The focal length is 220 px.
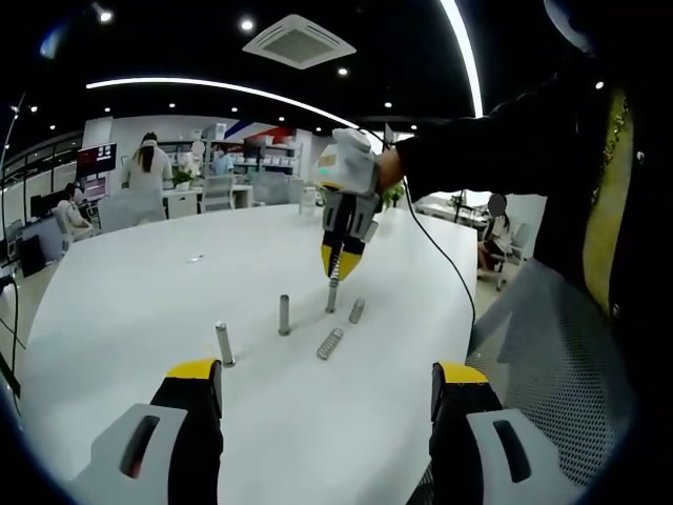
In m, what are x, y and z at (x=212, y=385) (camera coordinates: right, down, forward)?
(-0.053, 0.055, 0.078)

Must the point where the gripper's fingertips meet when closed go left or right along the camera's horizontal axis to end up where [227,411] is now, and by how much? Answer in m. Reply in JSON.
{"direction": "left", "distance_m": 0.104}

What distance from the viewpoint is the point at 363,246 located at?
30.1 cm

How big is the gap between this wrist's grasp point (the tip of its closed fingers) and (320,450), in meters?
0.110

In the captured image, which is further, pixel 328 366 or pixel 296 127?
pixel 296 127

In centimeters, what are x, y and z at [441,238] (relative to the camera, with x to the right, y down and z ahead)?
(53.9, -11.5, 100.0)

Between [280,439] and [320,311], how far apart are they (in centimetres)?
22.0

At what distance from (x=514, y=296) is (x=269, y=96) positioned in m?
4.653

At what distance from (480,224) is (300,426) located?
3336mm

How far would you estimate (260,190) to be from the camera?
247.9 cm

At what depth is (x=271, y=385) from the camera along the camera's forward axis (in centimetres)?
20.6

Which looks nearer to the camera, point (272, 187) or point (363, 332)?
point (363, 332)

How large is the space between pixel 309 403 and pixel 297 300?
0.202m

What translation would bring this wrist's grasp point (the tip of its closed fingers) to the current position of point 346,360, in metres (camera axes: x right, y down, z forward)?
(0.015, 0.064, 0.141)

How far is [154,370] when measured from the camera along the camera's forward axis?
17.5cm

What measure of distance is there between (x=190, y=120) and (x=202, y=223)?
511.4 cm

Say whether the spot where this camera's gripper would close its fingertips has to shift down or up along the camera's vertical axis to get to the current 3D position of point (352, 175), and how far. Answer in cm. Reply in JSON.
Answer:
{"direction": "up", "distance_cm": 15.8}

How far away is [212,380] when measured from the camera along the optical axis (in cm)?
8.1

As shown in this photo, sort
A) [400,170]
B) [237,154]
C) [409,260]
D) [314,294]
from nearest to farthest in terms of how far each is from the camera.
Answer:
[400,170], [314,294], [409,260], [237,154]

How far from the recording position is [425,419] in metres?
0.174

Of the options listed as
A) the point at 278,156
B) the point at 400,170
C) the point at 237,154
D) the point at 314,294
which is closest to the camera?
the point at 400,170

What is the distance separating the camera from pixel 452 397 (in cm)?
7.1

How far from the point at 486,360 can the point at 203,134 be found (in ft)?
19.723

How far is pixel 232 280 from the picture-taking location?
1.344 feet

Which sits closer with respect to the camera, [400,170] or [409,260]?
[400,170]

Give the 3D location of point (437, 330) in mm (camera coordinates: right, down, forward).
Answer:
(174, 113, 323)

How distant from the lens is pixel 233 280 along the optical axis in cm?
41.0
